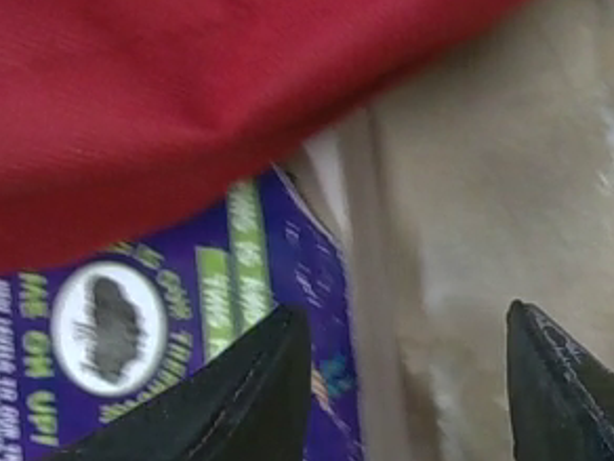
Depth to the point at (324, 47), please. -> 4.9 in
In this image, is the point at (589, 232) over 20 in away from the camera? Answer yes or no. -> No
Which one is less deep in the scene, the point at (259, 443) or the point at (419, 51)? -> The point at (259, 443)
